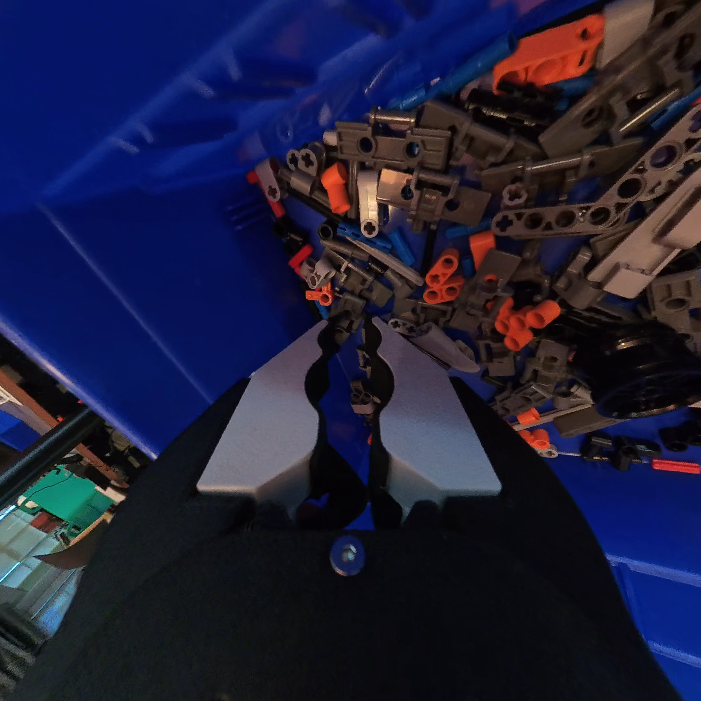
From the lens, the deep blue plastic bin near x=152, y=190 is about 96 mm away.
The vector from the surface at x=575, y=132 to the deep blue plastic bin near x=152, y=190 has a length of 127 mm.
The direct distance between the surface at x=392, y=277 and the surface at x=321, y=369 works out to 57 mm.
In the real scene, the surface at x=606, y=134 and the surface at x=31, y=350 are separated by 164 mm, point to point.
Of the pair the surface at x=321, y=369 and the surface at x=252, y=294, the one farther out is the surface at x=252, y=294.
